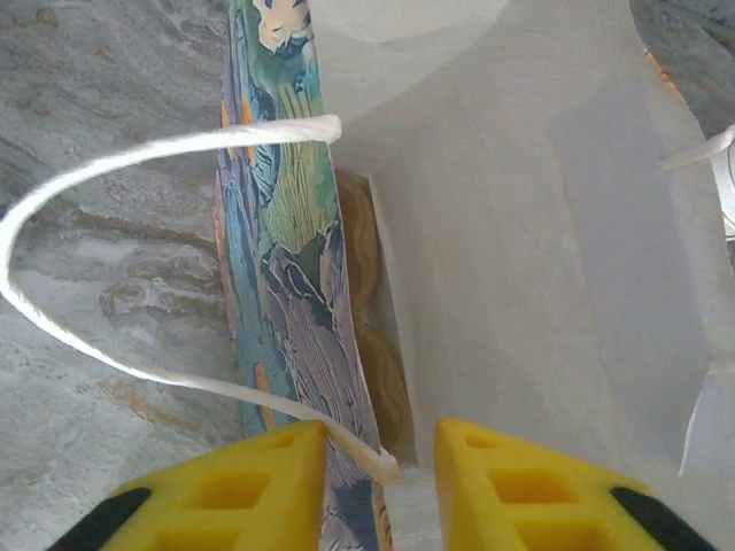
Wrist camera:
[request] What depth does the camera see the surface at [239, 382] at (centimeters)? Round it. Answer in a sentence.
[reply] The depth is 32 centimeters.
[request] Which lies at the greater depth: the surface at [106, 316] or the surface at [171, 43]? Answer in a sentence.
[reply] My answer is the surface at [171, 43].
[request] how far apart the surface at [180, 22] and the surface at [368, 299]
Answer in centimeters. Round it. Tell me briefly.
[reply] About 27 centimeters, straight-line.
[request] Distance of the surface at [52, 49] from the lens (centimeters)? Round it. Answer in a sentence.
[reply] I'd estimate 32 centimeters.
[request] Which is farther out, the surface at [180, 22] or the surface at [20, 240]? Answer in a sentence.
[reply] The surface at [180, 22] is deeper.
[request] The surface at [368, 299] — depth (centimeters)? Round it. Answer in a sentence.
[reply] The camera is 36 centimeters from the surface at [368, 299].
[request] The surface at [20, 240] to the surface at [239, 382], how far (centimeters)? Round it. Tell me briefly.
[reply] Close to 17 centimeters.
